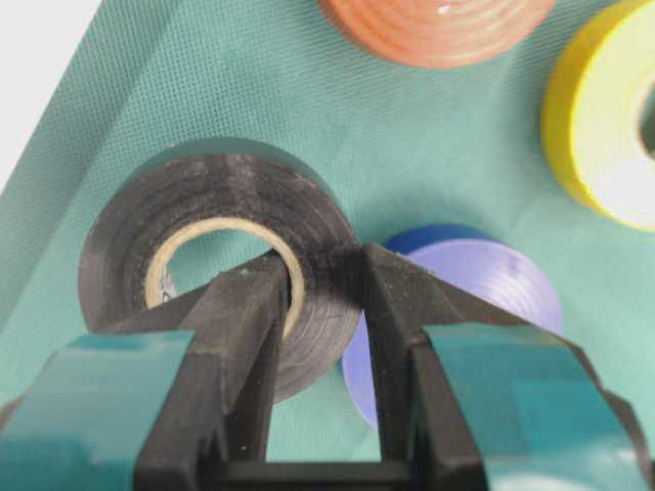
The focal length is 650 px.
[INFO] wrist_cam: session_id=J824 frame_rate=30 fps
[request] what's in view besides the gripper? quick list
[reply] black, orange-red, yellow and blue tape rolls, green surface
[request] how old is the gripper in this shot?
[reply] can't tell from a photo
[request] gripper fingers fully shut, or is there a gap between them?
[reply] there's a gap
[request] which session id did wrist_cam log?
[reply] The logged session id is J824.
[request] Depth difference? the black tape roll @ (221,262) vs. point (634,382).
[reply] 0.118 m.
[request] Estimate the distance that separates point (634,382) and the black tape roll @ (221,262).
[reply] 0.140 m.
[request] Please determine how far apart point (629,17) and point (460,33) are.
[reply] 0.053 m.
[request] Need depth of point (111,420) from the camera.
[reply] 0.061 m.
